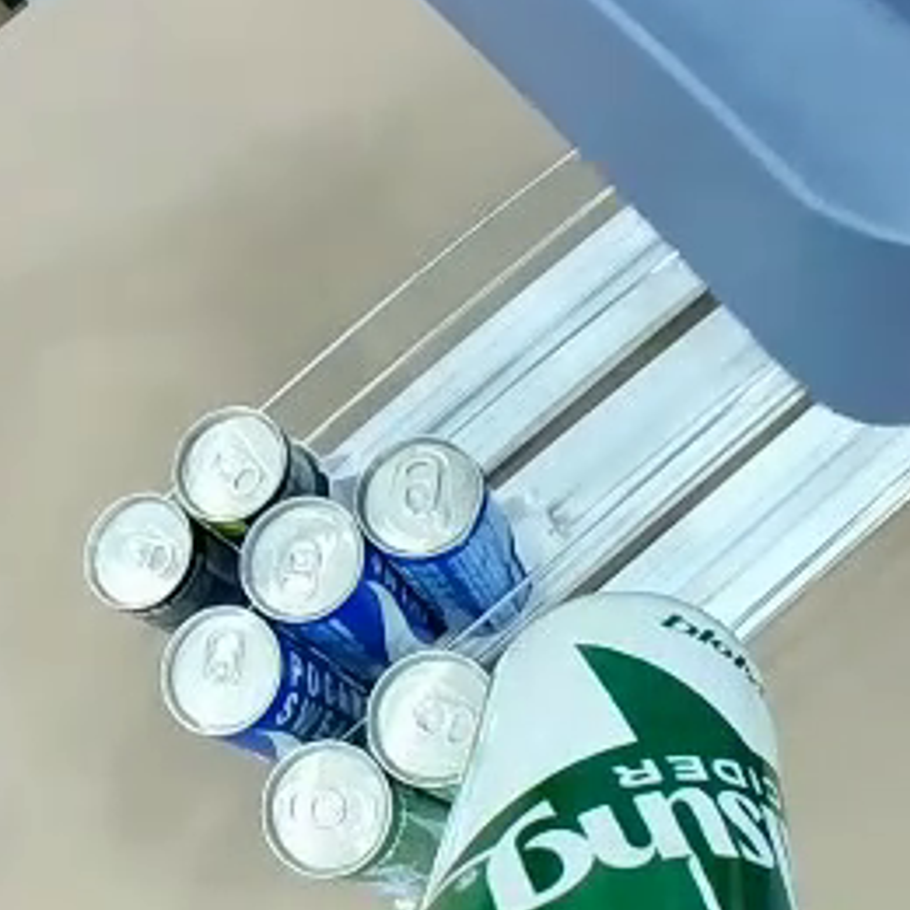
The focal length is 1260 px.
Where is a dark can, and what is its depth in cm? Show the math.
Location: (155, 565)
Endpoints: (130, 612), (196, 525)
Span in pixels = √((196 − 130)² + (612 − 525)²) = 109 px
True span ≈ 4.6 cm
Distance from the camera = focal length × true span / span in pixels = 1260 × 4.6 / 109 = 53.2 cm
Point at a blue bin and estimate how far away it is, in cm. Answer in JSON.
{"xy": [904, 180], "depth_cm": 35.7}
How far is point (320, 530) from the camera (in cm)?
49.1
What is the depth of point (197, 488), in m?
0.520
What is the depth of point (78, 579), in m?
0.658
